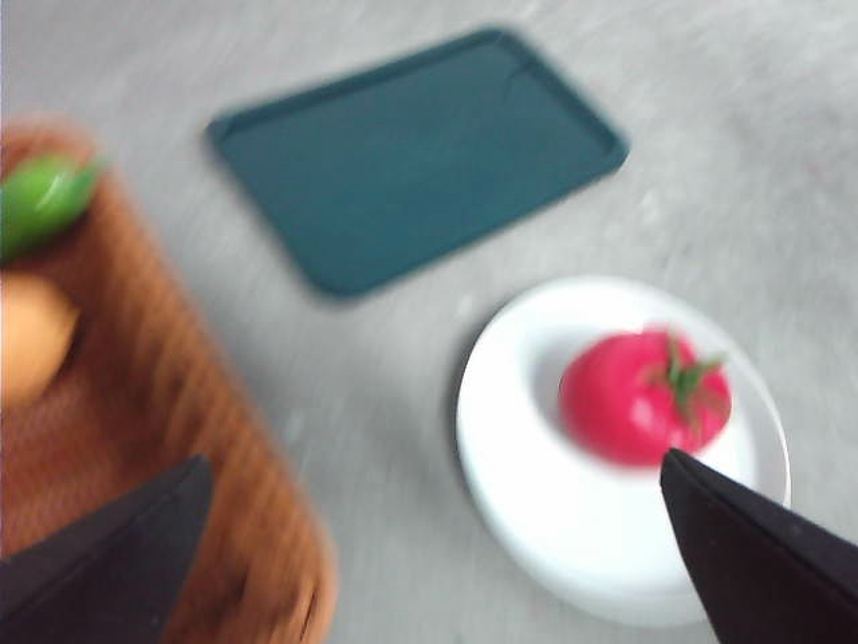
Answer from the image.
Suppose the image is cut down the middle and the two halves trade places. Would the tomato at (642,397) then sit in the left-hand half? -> yes
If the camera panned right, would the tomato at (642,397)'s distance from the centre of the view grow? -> no
